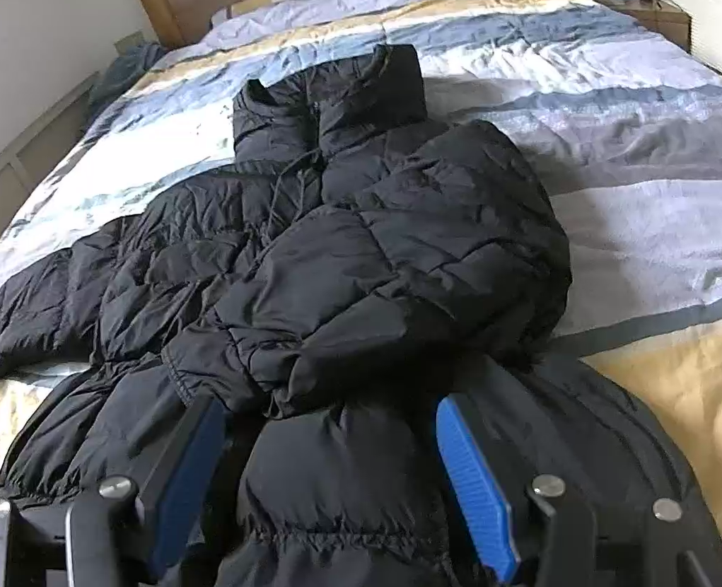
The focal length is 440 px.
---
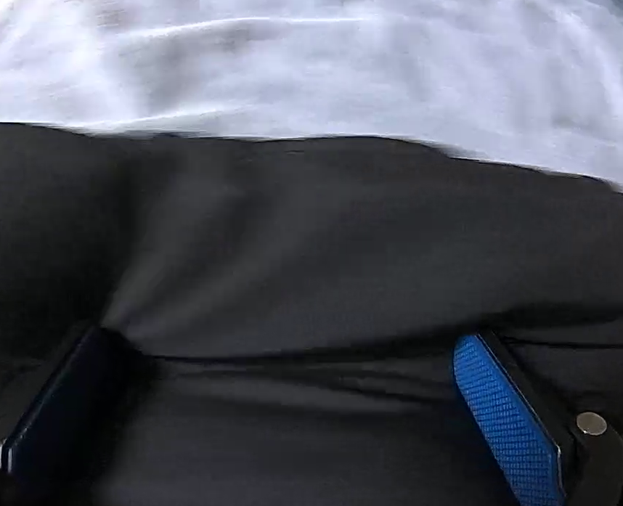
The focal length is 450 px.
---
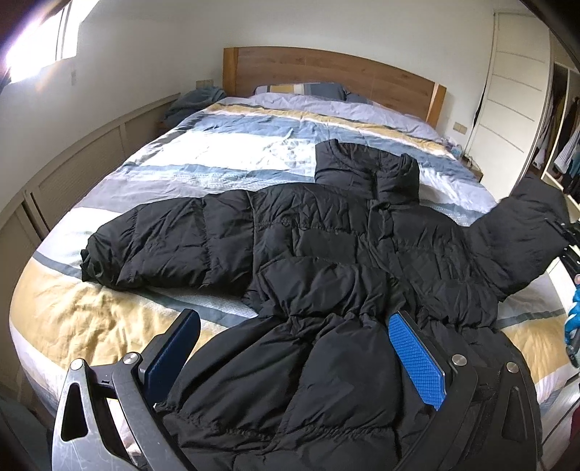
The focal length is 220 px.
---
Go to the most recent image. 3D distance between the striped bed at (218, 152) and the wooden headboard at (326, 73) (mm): 1321
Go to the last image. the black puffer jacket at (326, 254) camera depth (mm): 355
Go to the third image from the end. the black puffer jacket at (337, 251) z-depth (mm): 324
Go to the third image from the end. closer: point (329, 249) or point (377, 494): point (377, 494)
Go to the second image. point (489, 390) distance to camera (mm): 101
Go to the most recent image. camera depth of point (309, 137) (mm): 853
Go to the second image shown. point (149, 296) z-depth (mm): 123
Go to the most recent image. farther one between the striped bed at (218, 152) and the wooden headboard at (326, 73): wooden headboard
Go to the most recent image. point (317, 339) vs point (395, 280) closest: point (317, 339)
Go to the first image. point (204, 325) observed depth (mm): 342
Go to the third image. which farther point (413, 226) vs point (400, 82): point (400, 82)
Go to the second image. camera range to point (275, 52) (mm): 210
